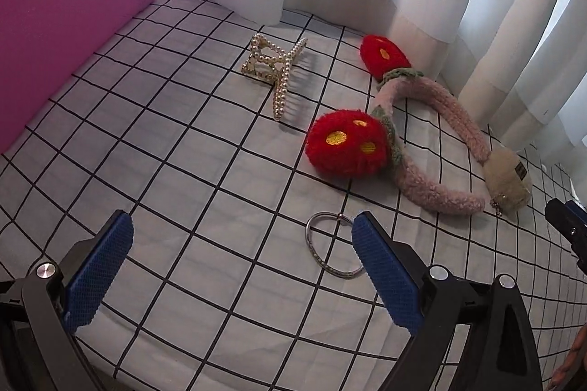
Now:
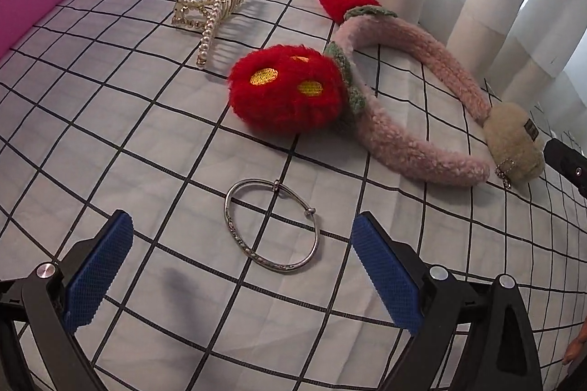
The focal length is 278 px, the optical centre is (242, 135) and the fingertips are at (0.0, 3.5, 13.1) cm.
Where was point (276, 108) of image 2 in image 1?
[345, 163]
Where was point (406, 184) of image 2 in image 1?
[424, 214]
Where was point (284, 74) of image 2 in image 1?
[351, 137]
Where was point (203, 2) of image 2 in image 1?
[275, 60]
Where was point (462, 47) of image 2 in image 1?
[471, 99]
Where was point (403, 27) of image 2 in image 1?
[428, 85]
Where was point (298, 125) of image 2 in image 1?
[358, 174]
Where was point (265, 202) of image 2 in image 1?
[331, 229]
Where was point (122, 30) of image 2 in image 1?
[194, 72]
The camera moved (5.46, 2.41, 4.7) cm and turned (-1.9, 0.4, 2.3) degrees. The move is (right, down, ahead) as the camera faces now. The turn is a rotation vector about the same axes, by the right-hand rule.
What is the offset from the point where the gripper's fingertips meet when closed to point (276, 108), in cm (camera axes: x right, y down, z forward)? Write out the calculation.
Match in image 1: (345, 163)
Lens distortion: too large to triangulate
Estimated depth ≈ 14.0 cm
Right of the camera = (x - centre x) · depth / focal length = (276 - 242) · 14.0 / 278 = 1.7 cm
Down from the camera = (y - centre y) · depth / focal length = (108 - 135) · 14.0 / 278 = -1.4 cm
From the fingertips = (right, down, depth) - fingertips = (1.7, -1.4, 14.0) - (0.0, 3.5, 13.1) = (1.7, -4.9, 0.9) cm
Between the fingers? no
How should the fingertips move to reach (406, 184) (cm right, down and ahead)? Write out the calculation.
Match in image 1: (424, 214)
Lens distortion: too large to triangulate
Estimated depth ≈ 14.9 cm
Right of the camera ≈ 10.2 cm
Down from the camera ≈ 3.0 cm
From the fingertips = (right, down, depth) - fingertips = (10.2, 3.0, 14.9) - (0.0, 3.5, 13.1) = (10.2, -0.5, 1.8) cm
Between the fingers? no
